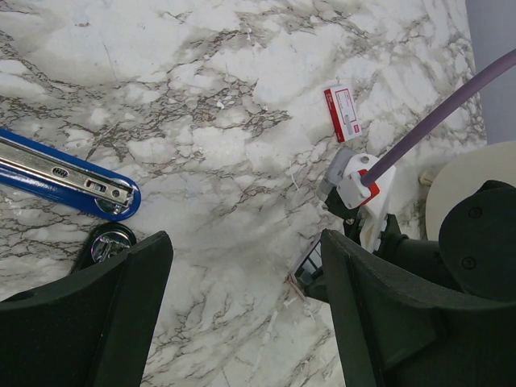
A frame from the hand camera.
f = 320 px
Q: Which way, and how far, should the hand shift sideways to be centered on the metal channel at (20, 157)? (in meters) Reply in plain English.
A: The left-right offset of the metal channel at (20, 157) with respect to the end effector is 0.145 metres left.
Q: Is the marble at (194, 98) on the left or right of the gripper as seen in the photo? Reply in plain English.
A: To bring the tool in line with the marble at (194, 98), nudge it left.
Q: How far forward of the tool tip is the metal channel at (20, 157), along the tool axis? (in meters) Reply in plain English.
A: Depth-wise, along the approach, the metal channel at (20, 157) lies in front of the fingers by 0.067 metres.
